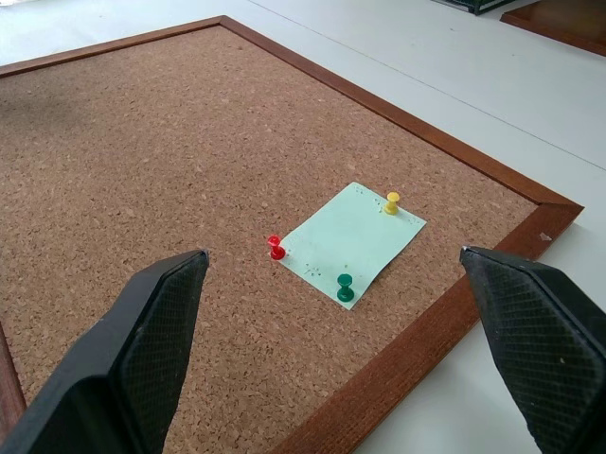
Q1. i need the depth for pixel (418,279)
Measure in meters. Leave out the unit.
A1. 0.180

Q2. Locate a green note and estimate the distance from the camera (meters).
A2. (352,242), 0.194 metres

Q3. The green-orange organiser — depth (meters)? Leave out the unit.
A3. not in this picture

